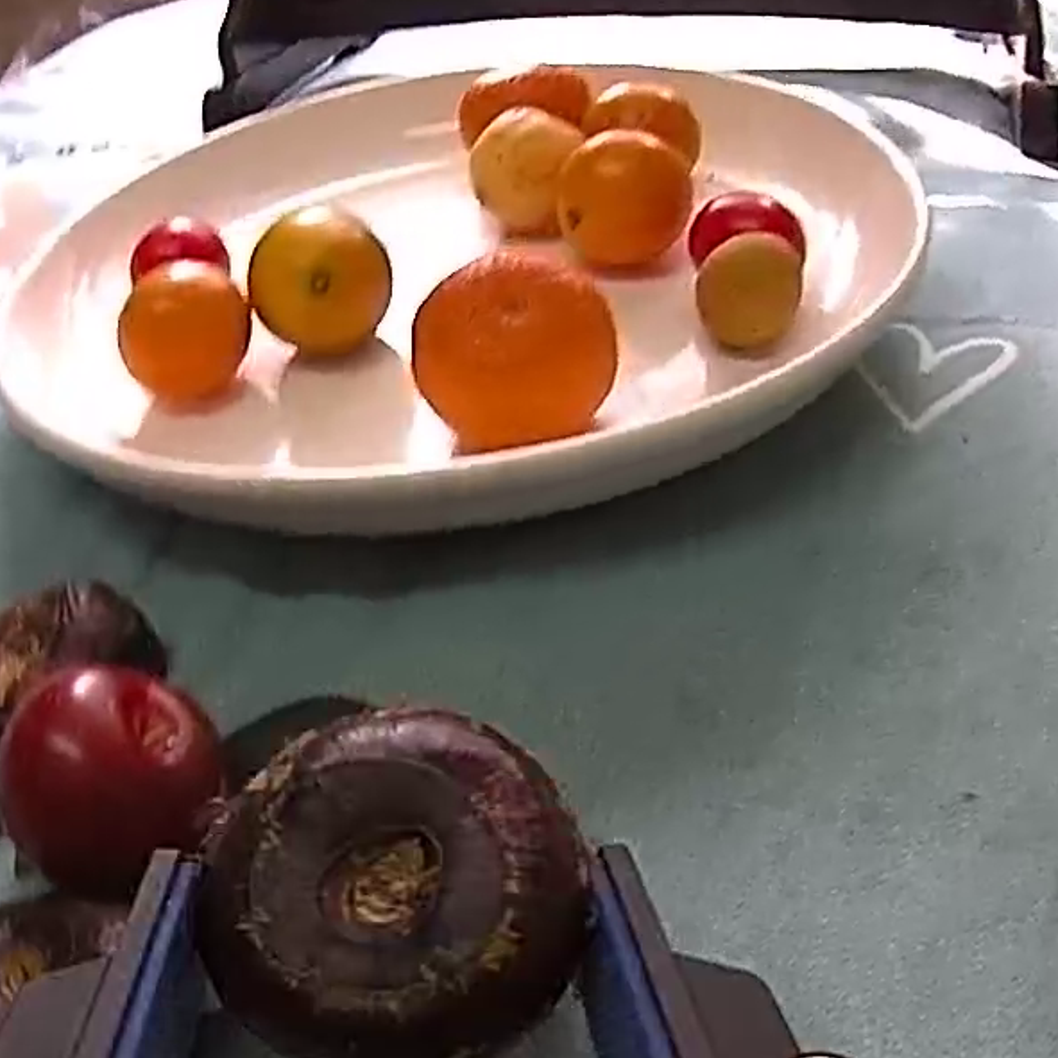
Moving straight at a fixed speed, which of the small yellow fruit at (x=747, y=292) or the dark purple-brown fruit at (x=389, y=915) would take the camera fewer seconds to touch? The dark purple-brown fruit
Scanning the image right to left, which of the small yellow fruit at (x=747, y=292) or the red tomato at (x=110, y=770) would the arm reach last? The red tomato
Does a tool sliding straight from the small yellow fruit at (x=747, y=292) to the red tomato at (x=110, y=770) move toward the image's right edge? No
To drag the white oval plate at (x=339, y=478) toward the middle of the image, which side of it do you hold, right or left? Right
